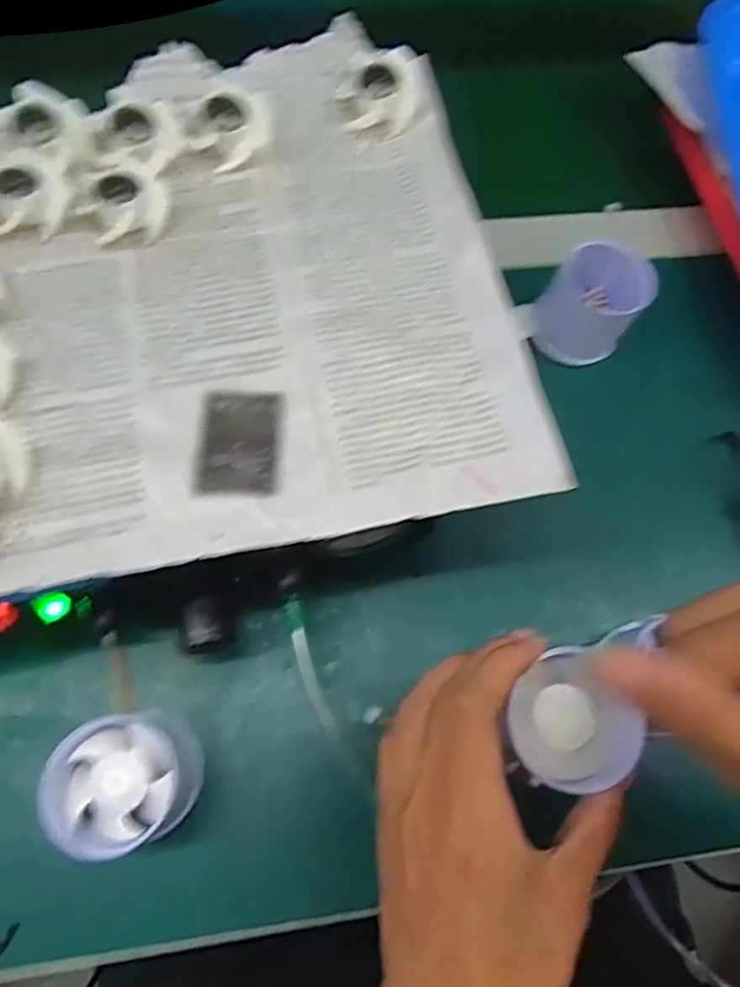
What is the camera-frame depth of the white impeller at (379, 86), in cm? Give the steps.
Opposite edges: (391, 49), (391, 137)
True size parallel to the image plane: about 4.6 cm
Apparent size = 137 - 49 = 88 px
Focal length: about 650 px
Depth = focal length * true size / apparent size = 650 * 4.6 / 88 = 34.0 cm
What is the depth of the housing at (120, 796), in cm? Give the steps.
Opposite edges: (37, 786), (203, 786)
True size parallel to the image plane: about 7.2 cm
Apparent size = 203 - 37 = 166 px
Depth = focal length * true size / apparent size = 650 * 7.2 / 166 = 28.2 cm
